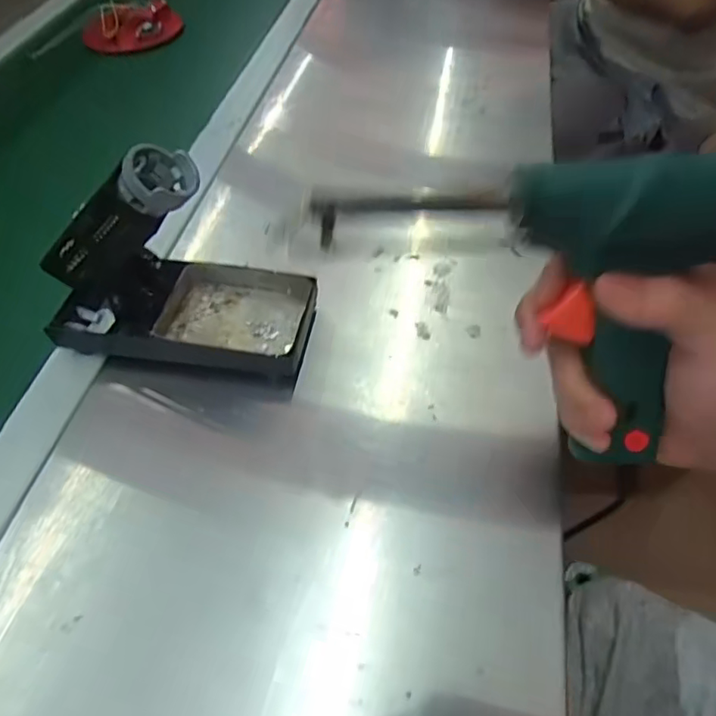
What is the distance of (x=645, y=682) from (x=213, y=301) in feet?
1.22

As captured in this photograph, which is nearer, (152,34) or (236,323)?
(236,323)

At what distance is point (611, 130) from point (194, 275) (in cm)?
71.3

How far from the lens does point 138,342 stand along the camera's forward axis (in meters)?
0.35

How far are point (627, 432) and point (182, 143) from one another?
1.11 m

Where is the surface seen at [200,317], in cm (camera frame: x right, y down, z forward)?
(-10.8, -2.8, 38.2)

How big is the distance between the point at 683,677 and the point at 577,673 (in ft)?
0.20

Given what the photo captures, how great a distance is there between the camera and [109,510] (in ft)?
1.02

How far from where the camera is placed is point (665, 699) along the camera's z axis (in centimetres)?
33.5

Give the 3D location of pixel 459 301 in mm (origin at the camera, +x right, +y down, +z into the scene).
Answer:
(73, -40, 398)

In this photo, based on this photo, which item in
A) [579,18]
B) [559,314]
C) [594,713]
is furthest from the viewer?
[579,18]

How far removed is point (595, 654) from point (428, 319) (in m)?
0.25

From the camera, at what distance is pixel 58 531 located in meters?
0.30

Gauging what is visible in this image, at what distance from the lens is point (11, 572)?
293mm

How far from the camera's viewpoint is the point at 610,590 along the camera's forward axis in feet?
1.30

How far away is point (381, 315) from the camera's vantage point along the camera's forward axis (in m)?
0.39

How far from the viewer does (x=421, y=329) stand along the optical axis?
385mm

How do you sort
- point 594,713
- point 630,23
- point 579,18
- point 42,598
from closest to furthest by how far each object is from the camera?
1. point 42,598
2. point 594,713
3. point 630,23
4. point 579,18

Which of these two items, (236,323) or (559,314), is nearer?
(559,314)

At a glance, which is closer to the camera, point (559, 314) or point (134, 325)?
point (559, 314)

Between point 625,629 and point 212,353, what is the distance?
32.4cm

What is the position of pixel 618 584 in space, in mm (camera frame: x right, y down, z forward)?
(187, 163, 400)

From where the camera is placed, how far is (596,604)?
0.39 m
